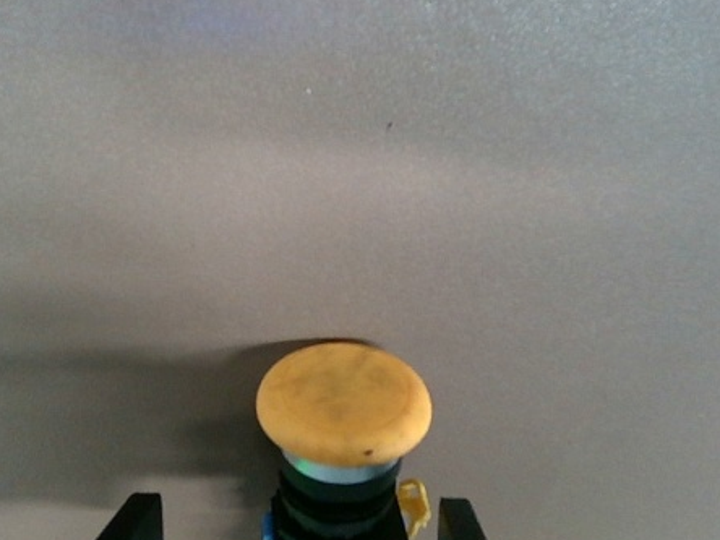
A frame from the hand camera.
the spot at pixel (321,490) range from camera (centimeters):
13.4
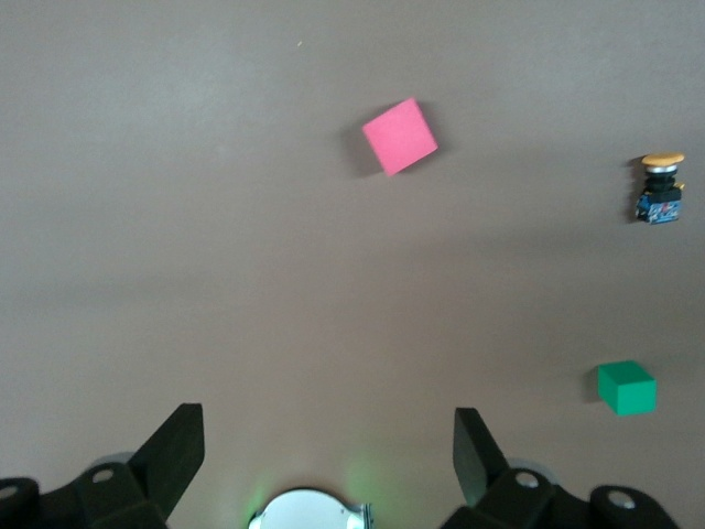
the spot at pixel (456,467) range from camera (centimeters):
14.3
